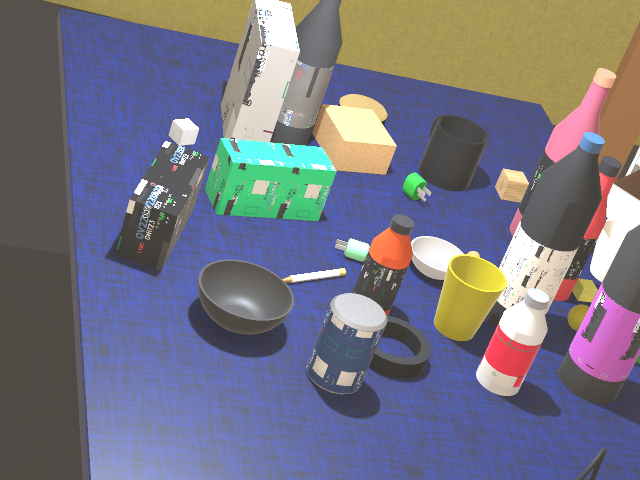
From the viewpoint of this photo, the block at (511, 185) is 2.4 metres away.
Looking through the camera, the box at (354, 139) is about 2.3 metres away.
In the real scene, the block at (511, 185) and the box at (354, 139) are separated by 0.3 metres, point to point.
The z-distance from the camera to the plug at (415, 187) is 2.3 metres.
